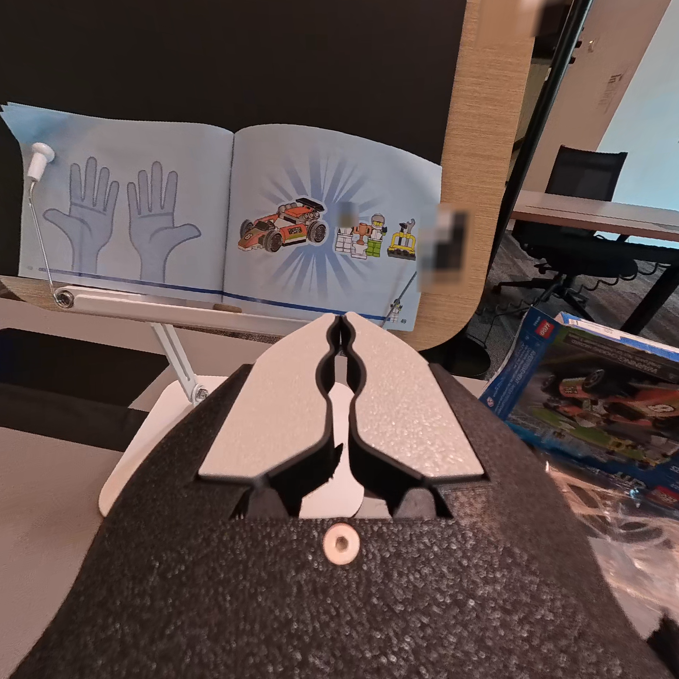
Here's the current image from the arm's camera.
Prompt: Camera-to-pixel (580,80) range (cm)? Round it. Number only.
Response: 369

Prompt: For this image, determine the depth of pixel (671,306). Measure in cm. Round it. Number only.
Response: 244

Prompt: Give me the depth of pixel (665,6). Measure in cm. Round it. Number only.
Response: 273

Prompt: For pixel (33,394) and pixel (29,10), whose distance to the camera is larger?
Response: pixel (33,394)

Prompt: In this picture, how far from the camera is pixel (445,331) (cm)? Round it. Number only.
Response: 20

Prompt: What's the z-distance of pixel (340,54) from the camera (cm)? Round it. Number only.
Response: 17

